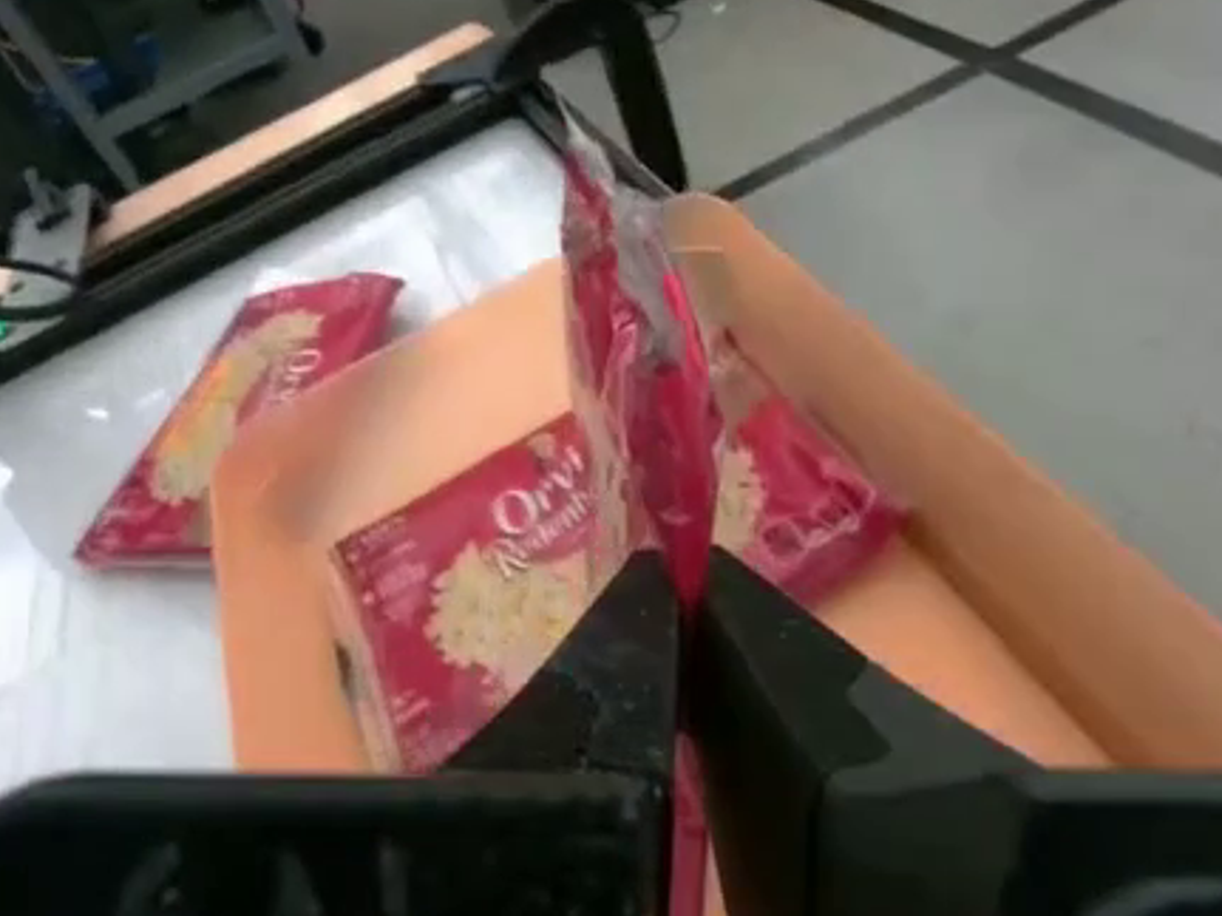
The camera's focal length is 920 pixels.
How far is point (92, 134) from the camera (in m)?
2.45
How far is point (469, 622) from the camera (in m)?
0.26
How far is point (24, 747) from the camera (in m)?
0.32
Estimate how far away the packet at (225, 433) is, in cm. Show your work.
Real size ≈ 16.0 cm
Opposite edges: (121, 567), (348, 276)
Apparent size = sqrt((348 - 121)^2 + (567 - 276)^2) = 369 px
Depth = focal length * real size / apparent size = 920 * 16.0 / 369 = 39.9 cm
